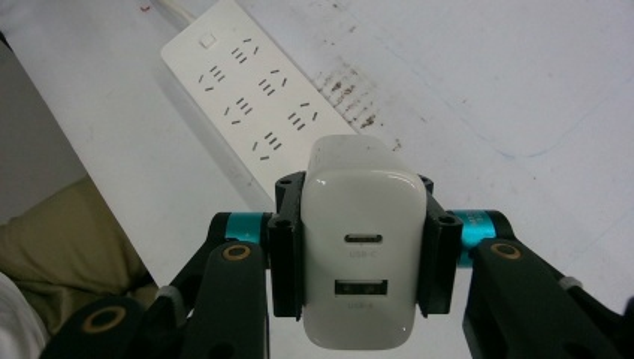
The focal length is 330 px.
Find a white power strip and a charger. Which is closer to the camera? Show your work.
White power strip: pixel (262, 105), depth ≈ 27.6 cm
Charger: pixel (364, 195), depth ≈ 7.5 cm
Compare the depths: 7.5 < 27.6
Answer: charger
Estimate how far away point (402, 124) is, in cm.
28.5
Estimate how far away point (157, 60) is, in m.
0.334
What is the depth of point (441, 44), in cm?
29.5
